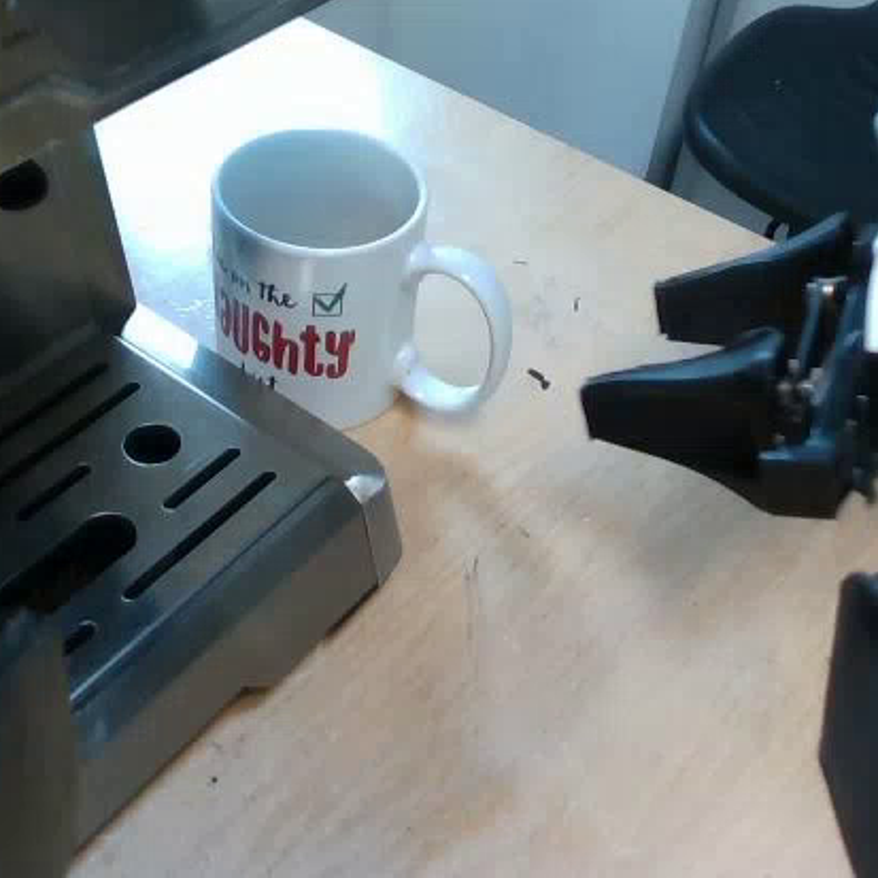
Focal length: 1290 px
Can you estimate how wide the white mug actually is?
Roughly 10.3 cm.
